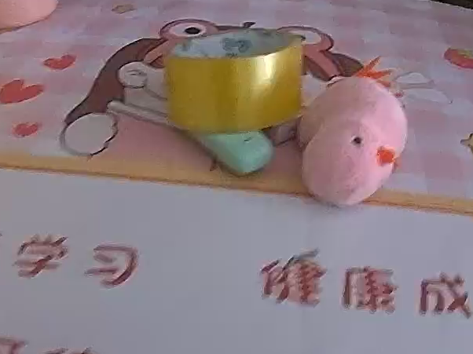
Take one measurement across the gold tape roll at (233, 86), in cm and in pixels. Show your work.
Physical span ~ 7.9 cm
Opposite edges: (165, 83), (300, 77)
Apparent span = sqrt((300 - 165)**2 + (83 - 77)**2) = 135 px
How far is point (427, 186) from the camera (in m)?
0.343
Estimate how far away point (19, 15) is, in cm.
44.2
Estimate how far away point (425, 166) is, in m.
0.358
